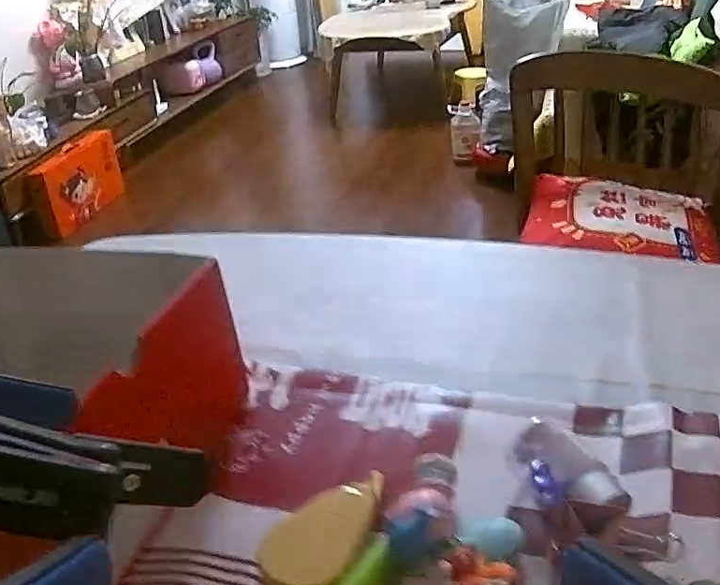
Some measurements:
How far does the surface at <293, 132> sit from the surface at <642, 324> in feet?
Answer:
about 10.2 feet
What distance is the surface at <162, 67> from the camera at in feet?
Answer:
about 11.9 feet
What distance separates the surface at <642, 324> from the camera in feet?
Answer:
about 1.7 feet
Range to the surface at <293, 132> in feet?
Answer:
about 11.4 feet
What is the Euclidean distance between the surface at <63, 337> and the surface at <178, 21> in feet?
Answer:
about 12.5 feet
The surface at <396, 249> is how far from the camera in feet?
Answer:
about 2.1 feet
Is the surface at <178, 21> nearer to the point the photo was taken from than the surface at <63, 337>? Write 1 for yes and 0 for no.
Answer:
0
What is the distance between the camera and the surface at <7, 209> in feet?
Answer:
about 8.1 feet
